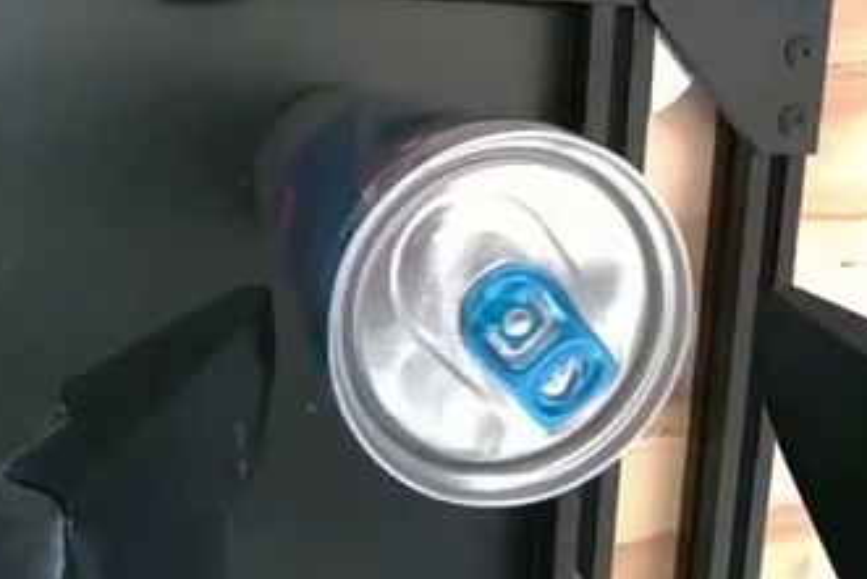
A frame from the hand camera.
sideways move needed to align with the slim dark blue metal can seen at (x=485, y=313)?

left by 4 millimeters

